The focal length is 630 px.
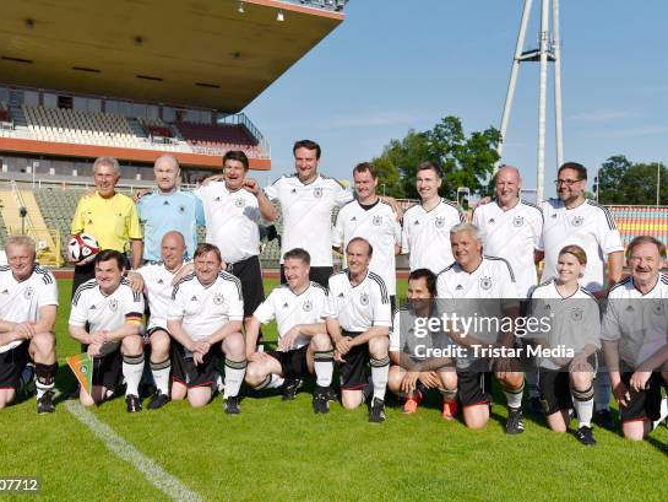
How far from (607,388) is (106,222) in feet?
14.0

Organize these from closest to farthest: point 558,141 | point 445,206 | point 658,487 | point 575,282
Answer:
1. point 658,487
2. point 575,282
3. point 445,206
4. point 558,141

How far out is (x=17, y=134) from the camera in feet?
105

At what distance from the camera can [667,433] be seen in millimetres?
4378

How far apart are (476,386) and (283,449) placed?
1.54 metres

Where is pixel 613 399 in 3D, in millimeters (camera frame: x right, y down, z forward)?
(2375, 1260, 5362)

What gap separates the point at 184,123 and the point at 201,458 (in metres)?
36.9

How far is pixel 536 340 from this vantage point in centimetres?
457

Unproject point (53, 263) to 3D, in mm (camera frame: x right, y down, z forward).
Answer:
(-10054, 439, 22549)

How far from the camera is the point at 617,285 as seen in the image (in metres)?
4.40

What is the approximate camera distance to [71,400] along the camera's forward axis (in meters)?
5.17

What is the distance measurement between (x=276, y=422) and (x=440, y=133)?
1488 inches

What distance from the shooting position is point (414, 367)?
4.94m

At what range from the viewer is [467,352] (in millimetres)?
4722

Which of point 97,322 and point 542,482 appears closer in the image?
point 542,482

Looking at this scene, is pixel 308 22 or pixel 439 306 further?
pixel 308 22

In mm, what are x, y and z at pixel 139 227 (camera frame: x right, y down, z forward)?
(-1743, -208, 5632)

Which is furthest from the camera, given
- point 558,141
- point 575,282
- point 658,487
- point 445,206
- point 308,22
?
point 558,141

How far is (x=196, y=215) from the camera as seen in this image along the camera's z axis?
5.79 m

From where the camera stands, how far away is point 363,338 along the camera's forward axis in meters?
4.87

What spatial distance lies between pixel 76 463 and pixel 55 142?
3260 centimetres

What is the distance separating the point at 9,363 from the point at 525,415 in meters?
4.07
